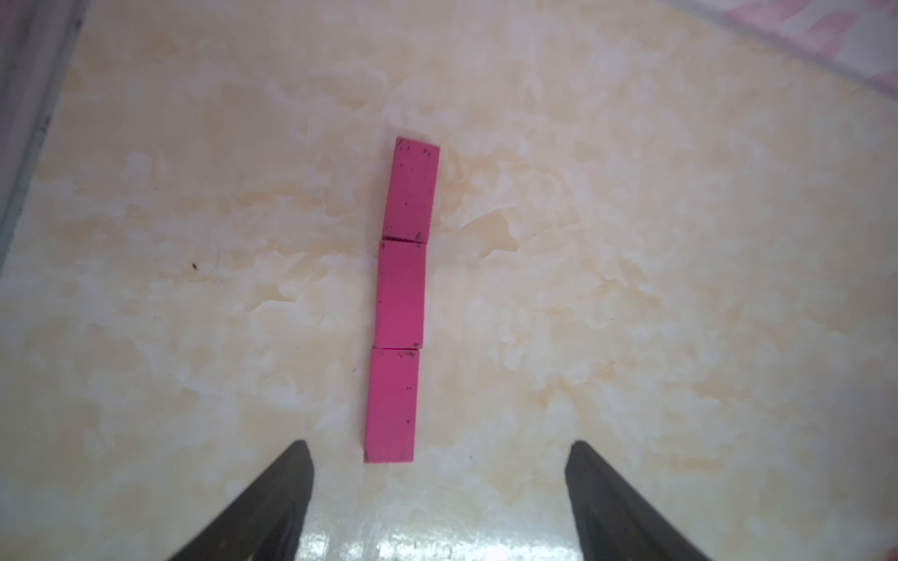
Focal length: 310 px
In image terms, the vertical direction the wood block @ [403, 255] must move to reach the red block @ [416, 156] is up.
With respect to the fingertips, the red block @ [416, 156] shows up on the left side of the frame.
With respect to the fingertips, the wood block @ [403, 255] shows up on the left side of the frame.
